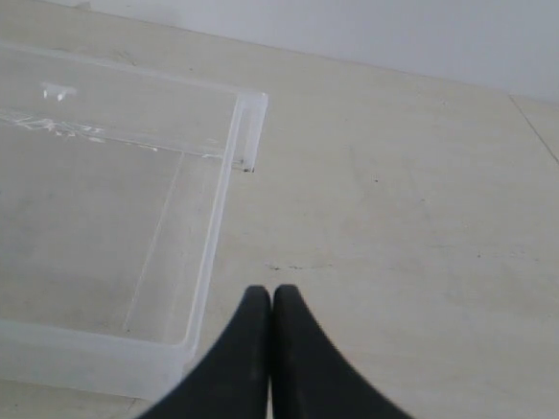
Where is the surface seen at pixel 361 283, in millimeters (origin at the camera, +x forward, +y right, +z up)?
(345, 60, -53)

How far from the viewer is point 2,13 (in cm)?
56.7

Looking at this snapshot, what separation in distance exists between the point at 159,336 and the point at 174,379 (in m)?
0.030

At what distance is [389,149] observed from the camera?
49.9 centimetres

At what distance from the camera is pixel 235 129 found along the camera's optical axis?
16.45 inches

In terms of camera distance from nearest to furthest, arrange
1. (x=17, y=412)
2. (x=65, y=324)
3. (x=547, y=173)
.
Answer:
(x=17, y=412) < (x=65, y=324) < (x=547, y=173)

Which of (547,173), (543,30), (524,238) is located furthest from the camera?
(543,30)

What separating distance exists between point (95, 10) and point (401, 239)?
0.510 m

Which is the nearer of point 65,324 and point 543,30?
point 65,324

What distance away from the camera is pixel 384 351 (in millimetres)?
306

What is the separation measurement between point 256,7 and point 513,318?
18.83 inches

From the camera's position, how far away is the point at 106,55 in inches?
21.25

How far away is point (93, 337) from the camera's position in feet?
0.886

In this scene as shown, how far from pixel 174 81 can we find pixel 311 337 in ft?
1.343

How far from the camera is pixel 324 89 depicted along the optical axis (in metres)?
0.580

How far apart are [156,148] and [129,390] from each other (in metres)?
0.215

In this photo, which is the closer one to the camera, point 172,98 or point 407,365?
point 407,365

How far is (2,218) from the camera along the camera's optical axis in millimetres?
316

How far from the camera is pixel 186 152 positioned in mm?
411

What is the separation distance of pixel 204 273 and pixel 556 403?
0.238 metres

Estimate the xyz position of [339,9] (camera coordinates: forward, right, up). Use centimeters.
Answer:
(61.1, 7.9, 26.1)

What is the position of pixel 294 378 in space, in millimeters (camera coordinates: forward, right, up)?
(79, 3, -28)

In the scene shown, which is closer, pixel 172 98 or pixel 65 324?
pixel 65 324
